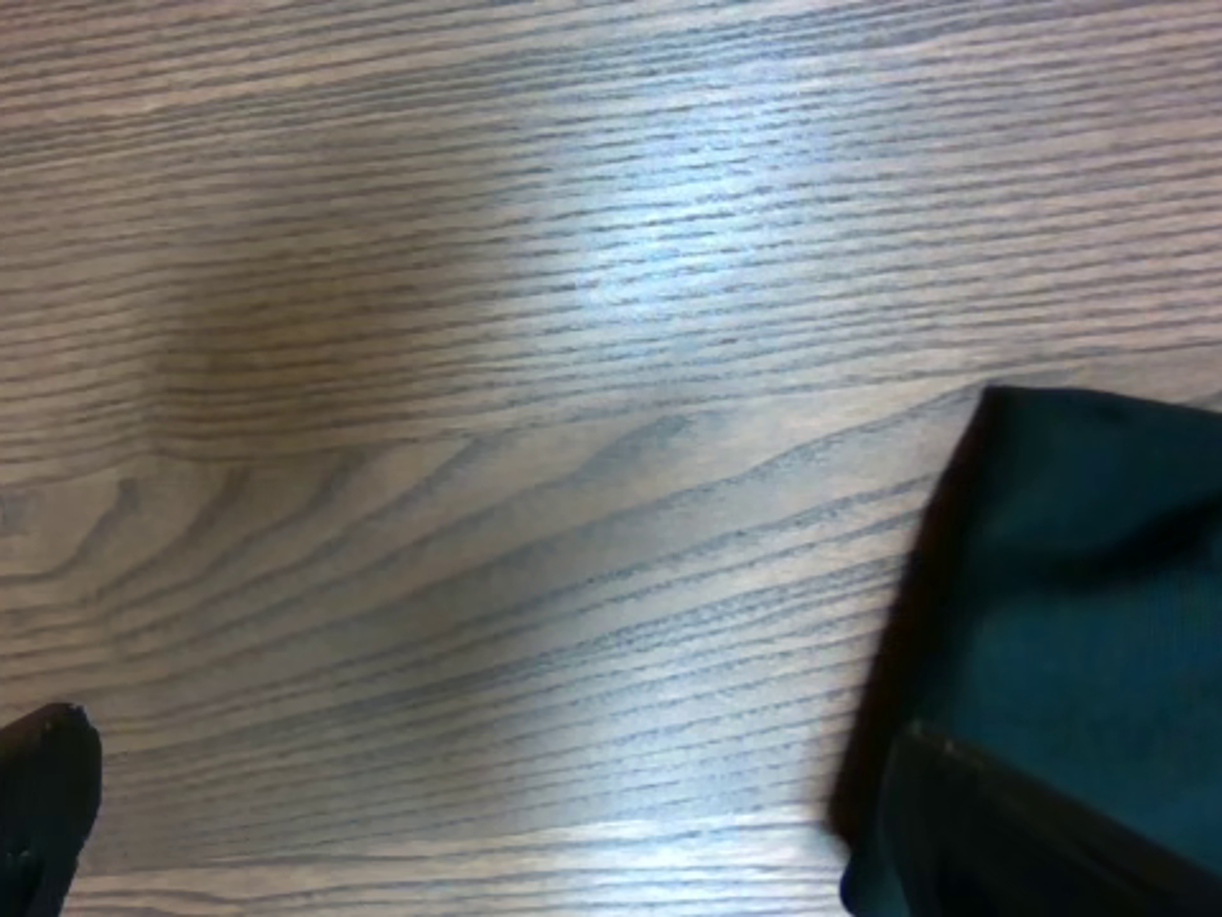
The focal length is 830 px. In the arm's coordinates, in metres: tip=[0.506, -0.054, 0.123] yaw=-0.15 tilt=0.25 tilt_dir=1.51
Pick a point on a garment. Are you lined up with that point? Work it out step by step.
Garment: pixel (1113, 648)
Where the gripper would land: (504, 491)
Error right in the picture ≈ 0.165 m
Error up in the picture ≈ -0.040 m
Picture right, in the arm's axes = (cos(yaw), sin(yaw)) = (cos(-0.15), sin(-0.15)) = (0.989, -0.149)
Picture up, in the arm's axes = (-sin(yaw), cos(yaw)) = (0.149, 0.989)
Move = error right * picture right + error up * picture up = 0.165 * (0.989, -0.149) + (-0.040) * (0.149, 0.989) = (0.157, -0.064) m
New position = tip + move = (0.506, -0.054) + (0.157, -0.064) = (0.663, -0.118) m
Distance to move = sqrt(0.157^2 + (-0.064)^2) = 0.170 m
Lined up (within 0.02 m)? 0.170 >= 0.02, so no
